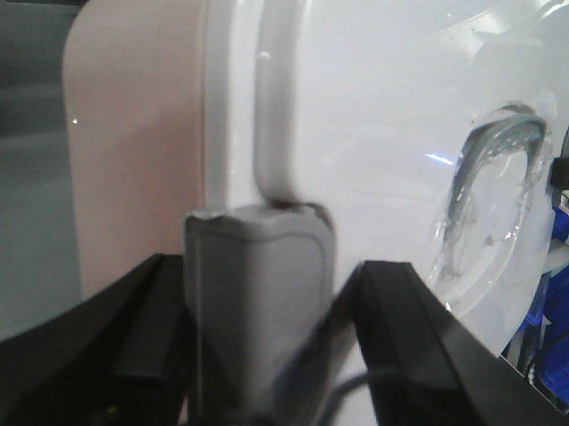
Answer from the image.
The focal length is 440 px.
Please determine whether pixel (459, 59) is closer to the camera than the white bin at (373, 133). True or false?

False

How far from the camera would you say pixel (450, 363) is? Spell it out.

Seven centimetres

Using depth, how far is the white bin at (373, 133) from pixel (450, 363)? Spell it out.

Six centimetres

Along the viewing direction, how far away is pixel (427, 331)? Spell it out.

Eight centimetres

